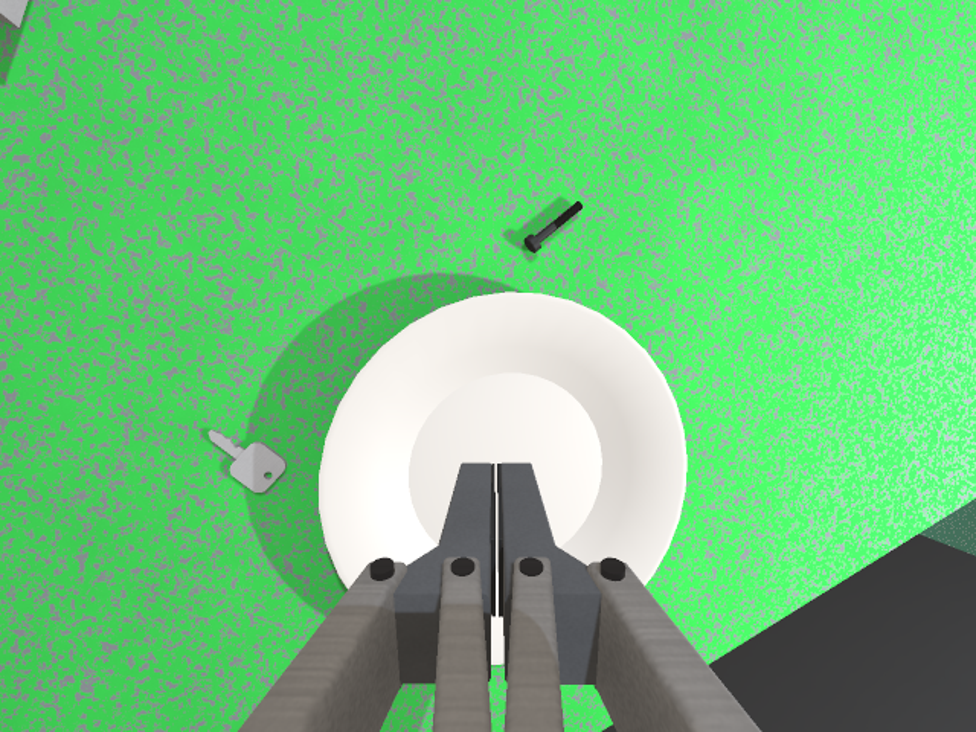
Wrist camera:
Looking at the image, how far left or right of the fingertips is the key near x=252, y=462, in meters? Left 0.120 m
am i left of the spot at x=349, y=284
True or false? False
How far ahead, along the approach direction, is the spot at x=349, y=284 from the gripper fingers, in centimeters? 10.5 cm
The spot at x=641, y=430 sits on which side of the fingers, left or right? Right
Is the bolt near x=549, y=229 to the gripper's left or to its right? Right
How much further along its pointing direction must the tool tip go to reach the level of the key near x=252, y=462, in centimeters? 7.7 cm
